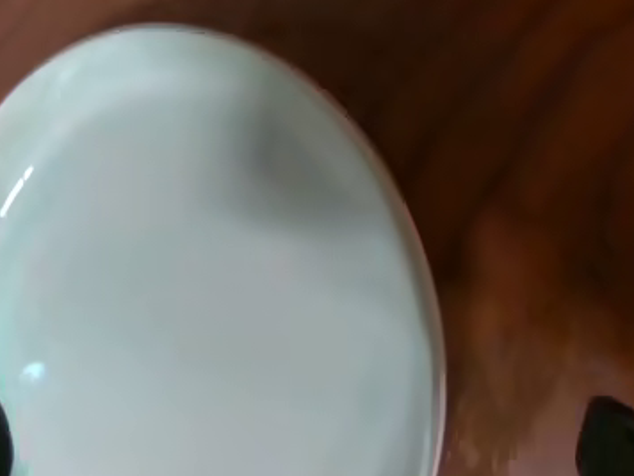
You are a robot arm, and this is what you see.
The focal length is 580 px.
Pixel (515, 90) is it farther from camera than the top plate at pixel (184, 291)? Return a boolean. False
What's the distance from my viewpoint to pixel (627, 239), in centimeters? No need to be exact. About 13 cm
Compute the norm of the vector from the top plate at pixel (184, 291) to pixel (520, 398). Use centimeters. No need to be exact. About 10 cm
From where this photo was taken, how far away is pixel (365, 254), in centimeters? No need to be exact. About 14 cm
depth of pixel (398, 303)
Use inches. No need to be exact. About 5 in
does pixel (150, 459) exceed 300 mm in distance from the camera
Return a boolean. False
